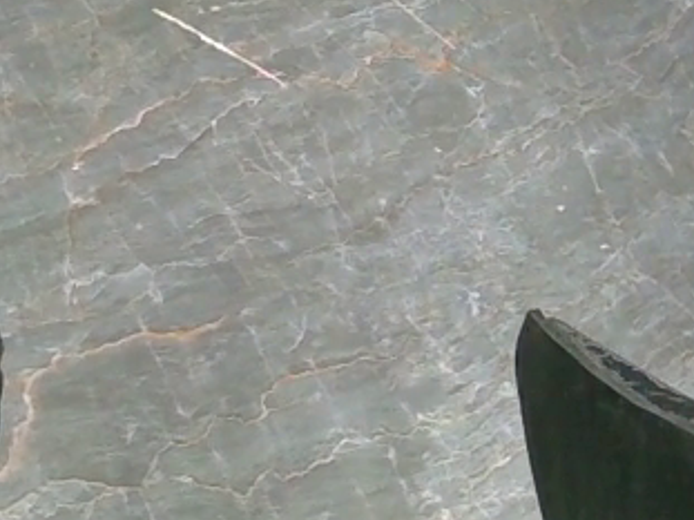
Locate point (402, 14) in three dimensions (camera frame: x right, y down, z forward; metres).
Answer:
(0.027, -0.120, 0.468)

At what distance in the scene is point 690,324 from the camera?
0.449 meters

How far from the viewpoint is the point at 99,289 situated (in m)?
0.381

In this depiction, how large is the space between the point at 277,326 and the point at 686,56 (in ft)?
0.873

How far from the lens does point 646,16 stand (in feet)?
1.664

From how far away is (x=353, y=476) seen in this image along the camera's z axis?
1.259 ft

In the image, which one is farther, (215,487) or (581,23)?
(581,23)

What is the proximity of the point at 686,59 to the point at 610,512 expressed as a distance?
1.437 feet

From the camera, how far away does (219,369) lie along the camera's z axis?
383 mm

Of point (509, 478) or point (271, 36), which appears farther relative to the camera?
point (271, 36)

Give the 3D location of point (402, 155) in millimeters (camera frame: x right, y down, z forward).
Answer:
(25, -48, 440)

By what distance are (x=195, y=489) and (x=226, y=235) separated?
0.345 ft

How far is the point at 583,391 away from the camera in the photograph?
12.2 centimetres

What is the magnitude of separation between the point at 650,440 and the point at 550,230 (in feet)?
1.156

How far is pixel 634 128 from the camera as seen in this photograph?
480 mm

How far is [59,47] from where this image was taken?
41.2 centimetres

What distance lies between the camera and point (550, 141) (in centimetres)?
46.4

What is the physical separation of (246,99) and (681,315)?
0.220 meters

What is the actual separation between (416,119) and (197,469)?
0.189 metres

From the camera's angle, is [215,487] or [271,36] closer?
[215,487]

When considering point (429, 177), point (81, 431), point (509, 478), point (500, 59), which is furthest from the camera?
point (500, 59)

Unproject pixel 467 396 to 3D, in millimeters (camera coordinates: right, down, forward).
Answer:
(49, 56, 408)

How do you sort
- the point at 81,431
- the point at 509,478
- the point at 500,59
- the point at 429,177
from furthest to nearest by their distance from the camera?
the point at 500,59
the point at 429,177
the point at 509,478
the point at 81,431
